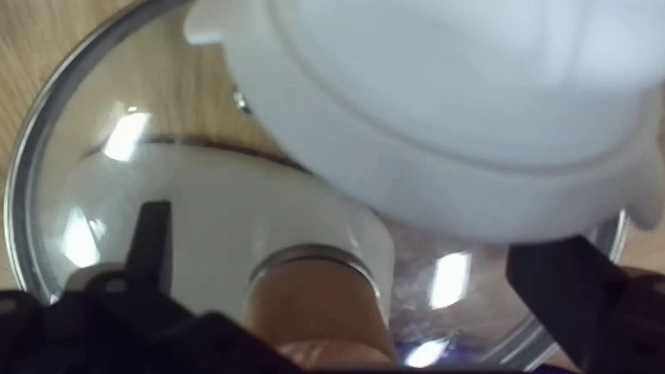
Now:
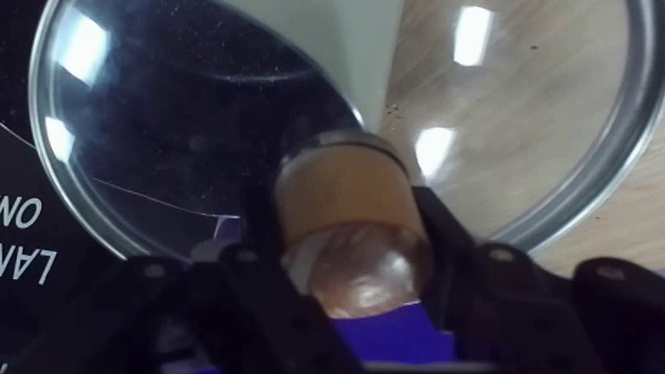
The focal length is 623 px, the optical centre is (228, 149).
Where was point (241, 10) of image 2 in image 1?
hidden
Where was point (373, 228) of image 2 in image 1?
moved
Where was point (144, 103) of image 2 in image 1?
moved
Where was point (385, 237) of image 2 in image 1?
moved
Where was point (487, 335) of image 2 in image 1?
on the gripper
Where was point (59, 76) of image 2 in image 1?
out of view
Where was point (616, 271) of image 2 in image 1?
on the gripper
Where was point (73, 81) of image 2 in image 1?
out of view
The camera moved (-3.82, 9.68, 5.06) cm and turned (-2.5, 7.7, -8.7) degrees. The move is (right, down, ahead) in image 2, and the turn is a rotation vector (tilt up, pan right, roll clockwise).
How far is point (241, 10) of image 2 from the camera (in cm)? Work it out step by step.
Same point in image 1: hidden, so can't triangulate
Depth ≈ 18.1 cm
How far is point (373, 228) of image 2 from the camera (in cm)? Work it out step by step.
Same point in image 1: it moved, so can't triangulate
Depth ≈ 13.9 cm
